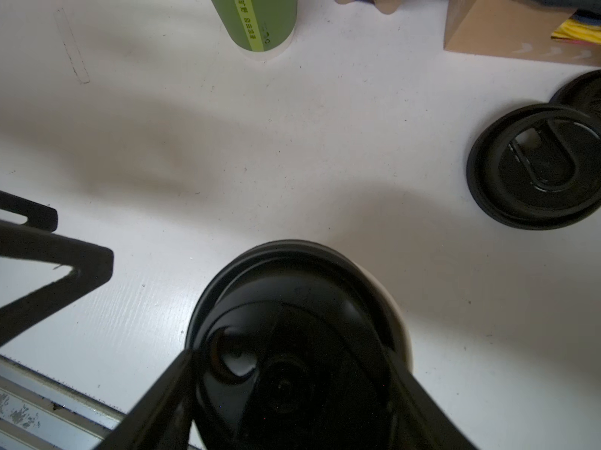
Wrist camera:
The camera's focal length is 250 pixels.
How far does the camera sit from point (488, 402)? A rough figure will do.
Roughly 20 cm from the viewpoint.
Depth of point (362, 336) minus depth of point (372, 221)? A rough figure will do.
Around -14 cm, I think.
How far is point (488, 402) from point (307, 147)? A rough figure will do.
Estimated: 24 cm.
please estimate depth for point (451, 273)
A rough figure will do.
It's about 21 cm away.
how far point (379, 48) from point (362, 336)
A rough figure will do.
Approximately 24 cm.
